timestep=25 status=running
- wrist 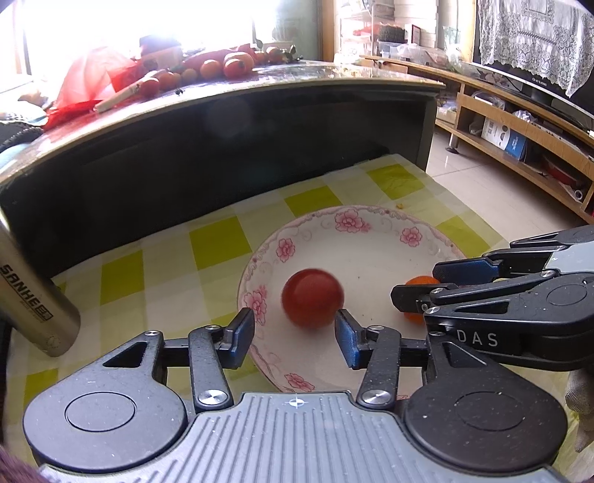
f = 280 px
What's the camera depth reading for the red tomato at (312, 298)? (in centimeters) around 17.0 cm
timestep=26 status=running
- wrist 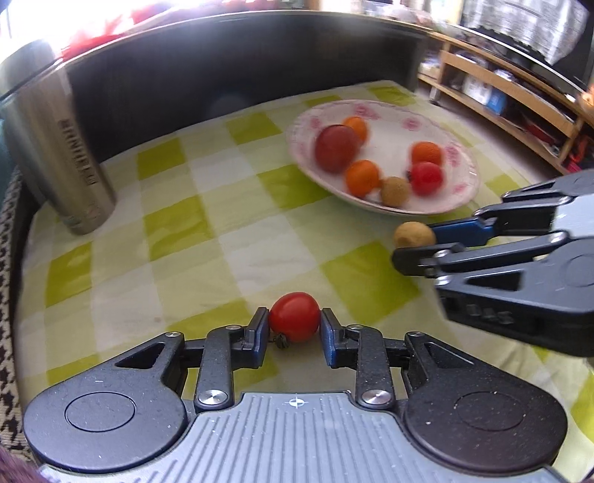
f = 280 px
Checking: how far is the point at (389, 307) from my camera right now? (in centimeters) around 17.8 cm
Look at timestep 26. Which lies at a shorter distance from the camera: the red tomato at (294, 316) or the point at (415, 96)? the red tomato at (294, 316)
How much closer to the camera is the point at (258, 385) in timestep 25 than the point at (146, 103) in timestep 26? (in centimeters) 7.6 cm
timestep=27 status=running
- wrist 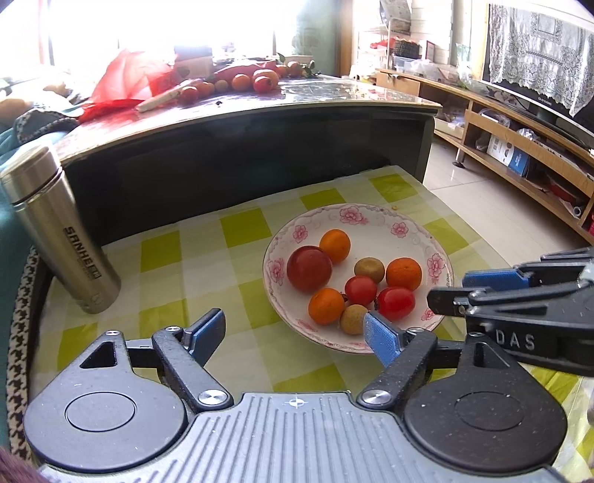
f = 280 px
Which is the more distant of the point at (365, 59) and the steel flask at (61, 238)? the point at (365, 59)
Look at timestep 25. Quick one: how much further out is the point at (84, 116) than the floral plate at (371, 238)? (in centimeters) around 7.6 cm
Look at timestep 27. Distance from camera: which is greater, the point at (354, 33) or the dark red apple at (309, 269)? the point at (354, 33)
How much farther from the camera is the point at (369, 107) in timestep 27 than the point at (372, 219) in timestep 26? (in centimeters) 11.6 cm
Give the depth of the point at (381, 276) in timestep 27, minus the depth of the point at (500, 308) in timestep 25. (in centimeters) 16.5 cm
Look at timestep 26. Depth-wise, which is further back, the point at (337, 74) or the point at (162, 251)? the point at (337, 74)
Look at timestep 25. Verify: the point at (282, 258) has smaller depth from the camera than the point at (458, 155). yes
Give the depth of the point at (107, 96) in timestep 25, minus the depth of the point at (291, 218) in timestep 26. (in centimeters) 14.7 cm
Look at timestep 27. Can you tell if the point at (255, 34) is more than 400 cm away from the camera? no
